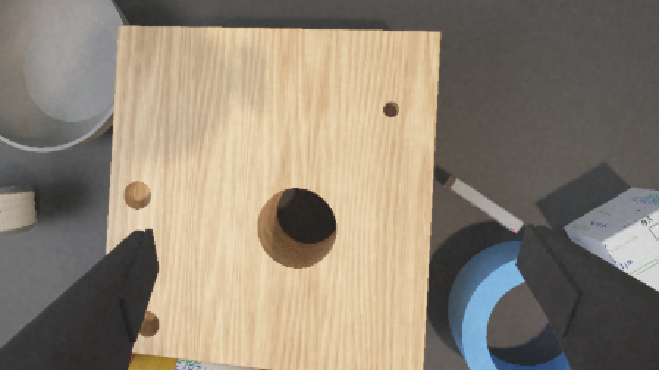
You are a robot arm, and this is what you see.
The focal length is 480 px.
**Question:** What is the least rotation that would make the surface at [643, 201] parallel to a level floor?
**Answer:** approx. 90°

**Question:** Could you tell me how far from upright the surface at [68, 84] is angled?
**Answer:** approx. 90°

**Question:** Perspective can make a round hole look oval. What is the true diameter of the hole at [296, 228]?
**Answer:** approx. 49 millimeters

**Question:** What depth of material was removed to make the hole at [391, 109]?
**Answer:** approx. 17 millimeters

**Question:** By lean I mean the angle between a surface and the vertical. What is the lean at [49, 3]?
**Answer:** approx. 46°

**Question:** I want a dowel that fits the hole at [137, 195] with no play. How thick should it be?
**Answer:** approx. 19 millimeters

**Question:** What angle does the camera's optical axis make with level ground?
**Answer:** approx. 85°

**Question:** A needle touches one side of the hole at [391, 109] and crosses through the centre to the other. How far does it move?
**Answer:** approx. 10 millimeters

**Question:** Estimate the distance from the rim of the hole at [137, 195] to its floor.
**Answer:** approx. 14 millimeters

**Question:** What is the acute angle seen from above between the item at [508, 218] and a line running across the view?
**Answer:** approx. 35°

